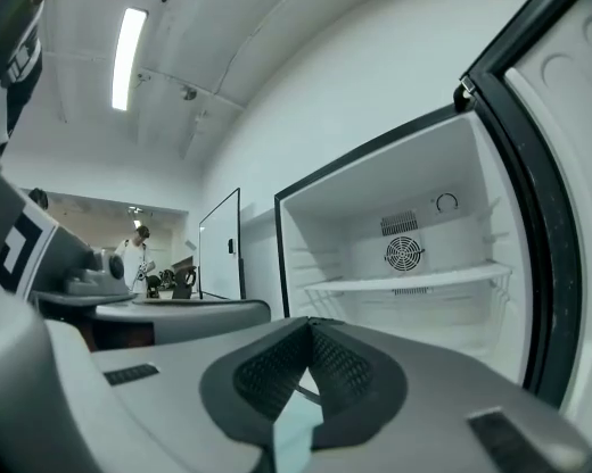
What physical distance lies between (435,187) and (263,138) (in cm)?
151.2

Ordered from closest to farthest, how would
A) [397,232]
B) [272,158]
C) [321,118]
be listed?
[397,232] → [321,118] → [272,158]

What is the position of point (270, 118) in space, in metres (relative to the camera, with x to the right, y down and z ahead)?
(-0.249, -1.086, 1.397)

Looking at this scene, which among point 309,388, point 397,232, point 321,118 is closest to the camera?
point 309,388

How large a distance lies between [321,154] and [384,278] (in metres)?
0.77

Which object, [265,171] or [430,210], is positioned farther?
[265,171]

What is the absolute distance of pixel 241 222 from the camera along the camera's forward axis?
5.095 feet

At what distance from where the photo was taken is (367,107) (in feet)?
2.24

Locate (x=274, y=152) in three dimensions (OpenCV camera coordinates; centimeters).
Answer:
(-17.0, -65.4, 126.4)

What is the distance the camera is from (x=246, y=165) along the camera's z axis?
1.62 metres

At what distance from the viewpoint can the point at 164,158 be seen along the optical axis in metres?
2.50

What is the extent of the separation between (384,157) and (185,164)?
3567mm

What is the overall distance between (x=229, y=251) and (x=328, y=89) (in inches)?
54.64

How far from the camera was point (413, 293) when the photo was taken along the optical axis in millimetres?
335

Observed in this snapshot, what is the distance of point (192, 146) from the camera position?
99.78 inches

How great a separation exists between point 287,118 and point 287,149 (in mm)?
311

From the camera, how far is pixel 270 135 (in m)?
1.35

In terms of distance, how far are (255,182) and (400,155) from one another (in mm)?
1373

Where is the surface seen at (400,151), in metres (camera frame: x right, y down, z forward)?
(0.146, -0.120, 0.203)

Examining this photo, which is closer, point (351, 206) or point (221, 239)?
point (351, 206)

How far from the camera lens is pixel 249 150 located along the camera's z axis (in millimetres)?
1603

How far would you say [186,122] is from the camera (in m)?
2.04

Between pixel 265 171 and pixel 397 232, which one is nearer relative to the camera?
pixel 397 232
